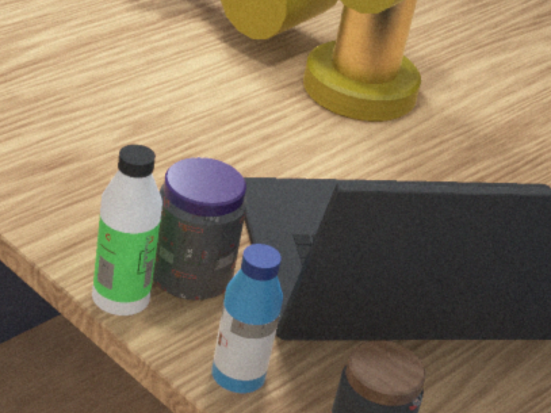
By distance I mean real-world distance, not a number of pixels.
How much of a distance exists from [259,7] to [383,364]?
0.624m

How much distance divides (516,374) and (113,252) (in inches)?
14.61

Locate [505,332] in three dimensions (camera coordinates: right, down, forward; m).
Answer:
(0.207, 0.113, 1.129)

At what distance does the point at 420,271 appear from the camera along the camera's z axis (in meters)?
1.024

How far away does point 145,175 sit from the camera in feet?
3.316

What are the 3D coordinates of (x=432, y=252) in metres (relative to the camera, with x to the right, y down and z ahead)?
(0.126, 0.037, 1.003)

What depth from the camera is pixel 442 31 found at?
162.1 cm

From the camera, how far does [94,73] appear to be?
140.1 centimetres

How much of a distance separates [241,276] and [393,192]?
0.141 meters

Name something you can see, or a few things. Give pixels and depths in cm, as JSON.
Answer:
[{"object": "jar", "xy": [374, 412], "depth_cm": 91.9}, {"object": "bottle", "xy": [248, 321], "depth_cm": 98.3}, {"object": "laptop", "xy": [479, 256], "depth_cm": 101.7}]

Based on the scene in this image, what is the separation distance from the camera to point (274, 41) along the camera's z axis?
1529 mm

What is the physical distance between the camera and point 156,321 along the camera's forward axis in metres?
1.083

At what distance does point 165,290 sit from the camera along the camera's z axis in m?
1.108

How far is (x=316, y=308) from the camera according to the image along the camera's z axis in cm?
105.1
